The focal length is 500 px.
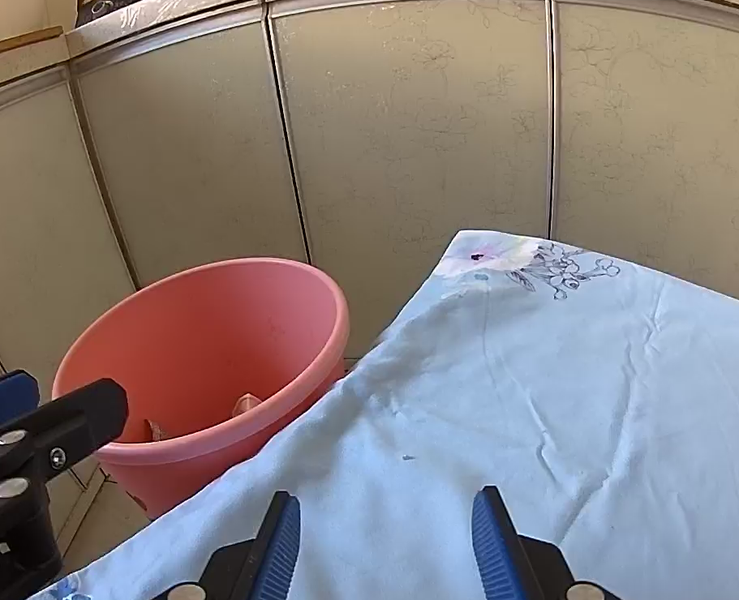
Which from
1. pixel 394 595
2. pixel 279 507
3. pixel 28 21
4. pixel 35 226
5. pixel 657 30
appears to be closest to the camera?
pixel 279 507

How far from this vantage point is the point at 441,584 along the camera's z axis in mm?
178

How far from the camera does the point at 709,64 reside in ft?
1.791

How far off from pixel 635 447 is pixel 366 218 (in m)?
0.625

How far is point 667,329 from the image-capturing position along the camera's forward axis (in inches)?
11.65

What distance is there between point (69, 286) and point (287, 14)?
563 mm

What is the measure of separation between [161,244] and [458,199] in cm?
54.3

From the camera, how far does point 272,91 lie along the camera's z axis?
0.704 metres

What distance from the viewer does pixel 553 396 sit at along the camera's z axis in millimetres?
262

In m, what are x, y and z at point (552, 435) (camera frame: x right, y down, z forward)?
(0.095, 0.068, 0.239)

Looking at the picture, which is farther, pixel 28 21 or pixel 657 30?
pixel 28 21

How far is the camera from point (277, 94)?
70.5cm

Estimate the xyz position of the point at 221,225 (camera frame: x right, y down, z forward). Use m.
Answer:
(-0.257, -0.134, 0.844)

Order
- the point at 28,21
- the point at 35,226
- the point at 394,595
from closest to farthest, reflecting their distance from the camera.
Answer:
the point at 394,595 < the point at 35,226 < the point at 28,21

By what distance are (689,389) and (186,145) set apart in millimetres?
783

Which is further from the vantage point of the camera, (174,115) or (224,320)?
(174,115)

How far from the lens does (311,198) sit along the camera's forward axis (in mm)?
792

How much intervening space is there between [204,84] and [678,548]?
80.9cm

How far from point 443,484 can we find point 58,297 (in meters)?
0.761

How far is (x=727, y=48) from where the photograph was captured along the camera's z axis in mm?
523

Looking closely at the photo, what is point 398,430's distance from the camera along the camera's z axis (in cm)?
25.3

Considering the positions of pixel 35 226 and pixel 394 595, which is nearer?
pixel 394 595

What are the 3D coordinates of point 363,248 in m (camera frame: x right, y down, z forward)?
(-0.011, -0.086, 0.827)
